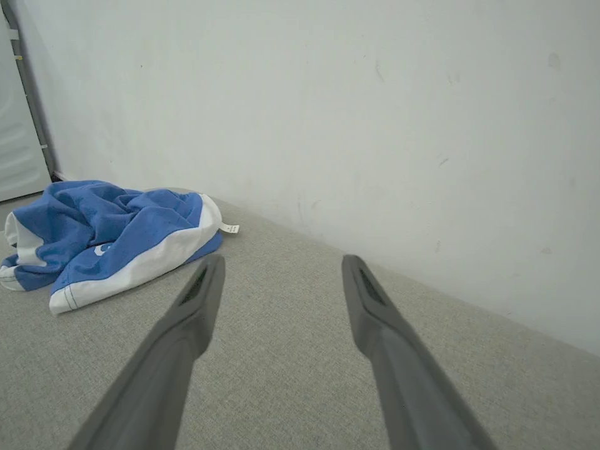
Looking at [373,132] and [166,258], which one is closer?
[166,258]

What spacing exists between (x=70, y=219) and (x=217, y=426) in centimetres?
26.7

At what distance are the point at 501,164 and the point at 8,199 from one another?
177.8 centimetres

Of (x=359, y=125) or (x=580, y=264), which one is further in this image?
(x=359, y=125)

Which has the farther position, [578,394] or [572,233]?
[572,233]

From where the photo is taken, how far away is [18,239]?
0.30 meters

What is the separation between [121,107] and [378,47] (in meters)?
0.80

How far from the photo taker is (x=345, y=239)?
0.58m

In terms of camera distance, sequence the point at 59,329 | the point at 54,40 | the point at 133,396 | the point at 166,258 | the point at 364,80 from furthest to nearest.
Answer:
1. the point at 54,40
2. the point at 364,80
3. the point at 166,258
4. the point at 59,329
5. the point at 133,396

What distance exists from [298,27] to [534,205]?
41.9 centimetres

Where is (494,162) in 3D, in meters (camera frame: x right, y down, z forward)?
(0.242, -0.078, 0.394)

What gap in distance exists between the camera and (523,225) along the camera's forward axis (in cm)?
40.0

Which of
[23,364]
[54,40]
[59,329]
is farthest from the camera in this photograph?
[54,40]

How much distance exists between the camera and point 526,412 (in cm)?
23.1

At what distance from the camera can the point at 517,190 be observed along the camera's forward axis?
39.0cm

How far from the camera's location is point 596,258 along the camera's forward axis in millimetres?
366

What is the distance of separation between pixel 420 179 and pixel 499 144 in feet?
0.35

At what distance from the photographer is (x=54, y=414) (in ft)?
0.64

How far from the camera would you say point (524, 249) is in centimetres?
40.9

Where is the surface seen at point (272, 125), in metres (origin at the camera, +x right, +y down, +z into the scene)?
(-0.053, -0.188, 0.585)

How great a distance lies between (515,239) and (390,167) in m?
0.19

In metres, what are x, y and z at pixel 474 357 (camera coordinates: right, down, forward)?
(0.153, 0.117, 0.276)

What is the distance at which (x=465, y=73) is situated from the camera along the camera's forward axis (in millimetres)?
376
